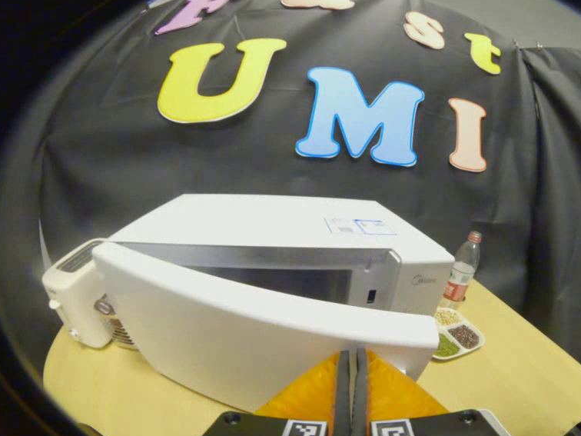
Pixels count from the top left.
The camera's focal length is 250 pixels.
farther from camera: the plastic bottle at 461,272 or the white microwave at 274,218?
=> The plastic bottle.
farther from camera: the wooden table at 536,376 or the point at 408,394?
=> The wooden table at 536,376.
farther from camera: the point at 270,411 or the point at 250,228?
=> The point at 250,228.
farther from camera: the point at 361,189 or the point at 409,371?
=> The point at 361,189.
